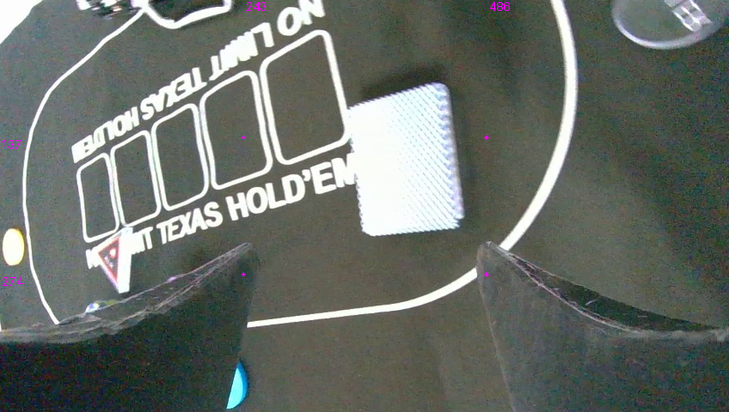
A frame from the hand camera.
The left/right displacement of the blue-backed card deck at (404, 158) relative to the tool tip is 25 mm to the right.
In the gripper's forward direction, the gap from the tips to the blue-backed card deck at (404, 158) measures 97 mm.
